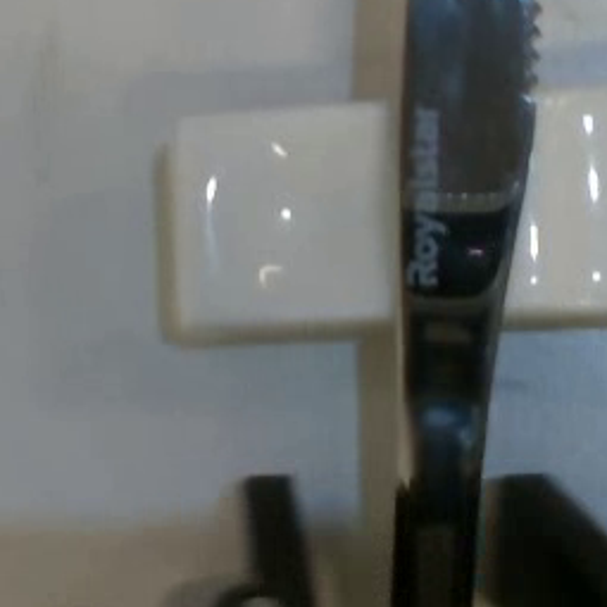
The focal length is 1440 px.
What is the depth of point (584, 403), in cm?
20.8
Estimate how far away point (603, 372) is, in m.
0.208
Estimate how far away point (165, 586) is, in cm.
21.4
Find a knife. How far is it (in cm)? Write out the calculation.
Position in the image: (465, 141)
Edge pixels: (400, 258), (510, 262)
Span in the image = sqrt((510 - 400)**2 + (262 - 258)**2) = 110 px
True span ~ 1.4 cm
Depth = focal length * true span / span in the image = 1440 * 1.4 / 110 = 18.3 cm
